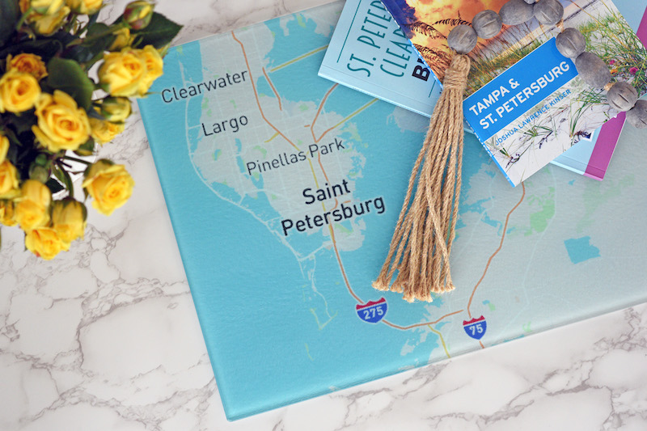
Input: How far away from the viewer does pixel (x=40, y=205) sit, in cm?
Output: 46.2
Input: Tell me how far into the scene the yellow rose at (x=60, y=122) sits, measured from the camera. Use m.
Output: 0.449
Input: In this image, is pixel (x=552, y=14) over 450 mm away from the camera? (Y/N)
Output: Y.
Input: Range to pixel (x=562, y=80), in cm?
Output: 65.3
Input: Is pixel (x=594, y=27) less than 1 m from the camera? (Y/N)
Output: Y.
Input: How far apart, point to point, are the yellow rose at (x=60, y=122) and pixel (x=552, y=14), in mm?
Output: 459
